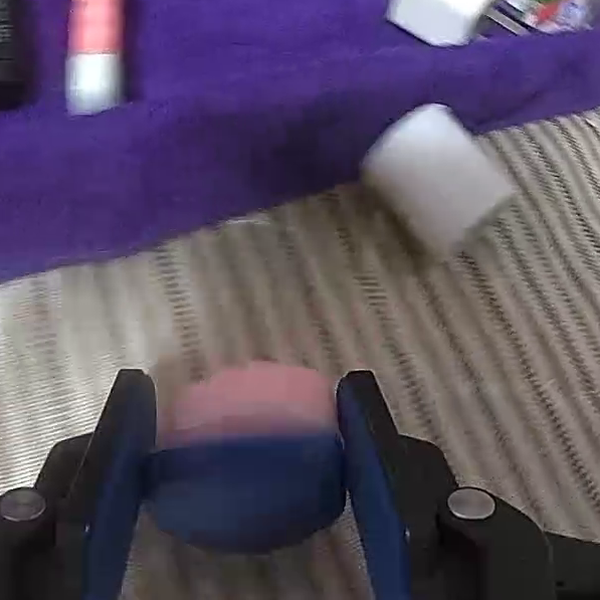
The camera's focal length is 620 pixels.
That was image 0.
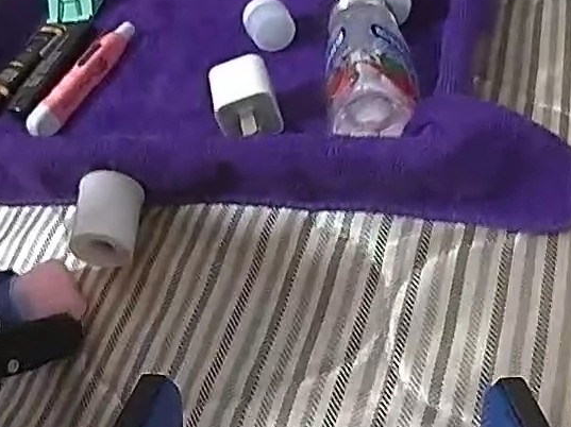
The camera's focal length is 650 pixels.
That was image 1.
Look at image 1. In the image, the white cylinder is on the left.
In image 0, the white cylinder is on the right.
